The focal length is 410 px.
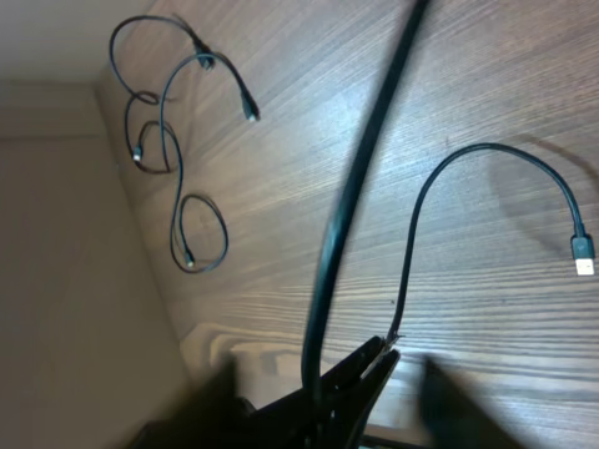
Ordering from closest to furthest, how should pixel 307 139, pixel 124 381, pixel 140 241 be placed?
pixel 307 139
pixel 124 381
pixel 140 241

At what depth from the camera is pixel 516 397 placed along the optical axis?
403 mm

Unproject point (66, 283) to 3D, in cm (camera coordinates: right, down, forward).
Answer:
(-44.5, 11.4, 81.7)

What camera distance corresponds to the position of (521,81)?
0.33 metres

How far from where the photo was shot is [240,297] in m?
0.71

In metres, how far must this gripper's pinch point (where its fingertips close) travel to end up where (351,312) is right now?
0.45

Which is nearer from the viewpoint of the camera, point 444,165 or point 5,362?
point 444,165

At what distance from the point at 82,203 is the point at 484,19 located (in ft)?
2.63

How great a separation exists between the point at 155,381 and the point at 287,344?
1.313 feet

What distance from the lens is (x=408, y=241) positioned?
1.478 feet

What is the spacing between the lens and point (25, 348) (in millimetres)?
760

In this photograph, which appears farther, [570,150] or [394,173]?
[394,173]

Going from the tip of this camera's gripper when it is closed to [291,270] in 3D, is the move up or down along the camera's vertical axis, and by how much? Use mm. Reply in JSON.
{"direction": "down", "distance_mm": 32}

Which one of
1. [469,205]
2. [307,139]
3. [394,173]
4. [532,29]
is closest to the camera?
[532,29]

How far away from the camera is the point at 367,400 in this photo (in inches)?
6.28

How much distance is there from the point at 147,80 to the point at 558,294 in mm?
722

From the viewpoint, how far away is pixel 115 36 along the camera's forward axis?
74.5 cm

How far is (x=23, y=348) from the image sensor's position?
2.490 ft

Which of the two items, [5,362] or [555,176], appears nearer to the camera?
[555,176]

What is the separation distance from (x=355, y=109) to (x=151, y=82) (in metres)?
0.45

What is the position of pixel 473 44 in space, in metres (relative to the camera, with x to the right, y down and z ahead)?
(0.159, -0.164, 0.354)

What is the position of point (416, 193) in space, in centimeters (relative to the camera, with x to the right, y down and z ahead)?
(12.7, -3.3, 43.0)

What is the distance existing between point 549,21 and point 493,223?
17.9cm

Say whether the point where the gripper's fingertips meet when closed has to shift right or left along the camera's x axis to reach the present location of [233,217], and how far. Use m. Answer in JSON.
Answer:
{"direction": "left", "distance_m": 0.112}

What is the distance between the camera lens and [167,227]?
0.82m

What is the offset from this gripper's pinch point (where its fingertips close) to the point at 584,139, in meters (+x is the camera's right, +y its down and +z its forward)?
(0.226, -0.105, 0.216)

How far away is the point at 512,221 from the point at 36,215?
0.82 metres
